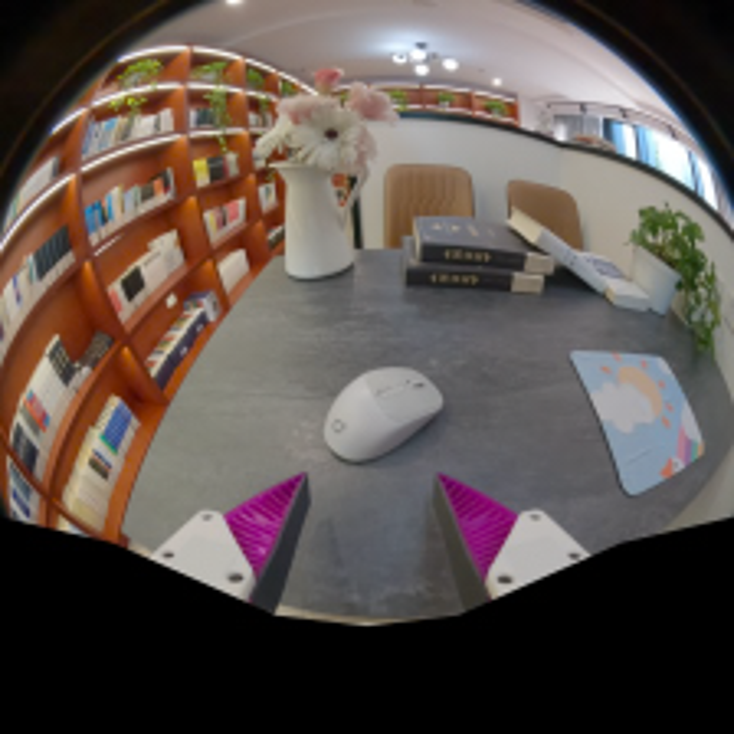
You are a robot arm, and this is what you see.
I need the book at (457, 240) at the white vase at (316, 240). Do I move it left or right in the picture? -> left
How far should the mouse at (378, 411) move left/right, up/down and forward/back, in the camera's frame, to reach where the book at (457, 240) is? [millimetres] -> 133 to the right, 232 up, 189 forward
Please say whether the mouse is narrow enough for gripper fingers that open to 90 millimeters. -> Yes.
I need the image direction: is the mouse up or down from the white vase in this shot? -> down
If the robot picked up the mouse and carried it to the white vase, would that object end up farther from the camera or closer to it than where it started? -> farther
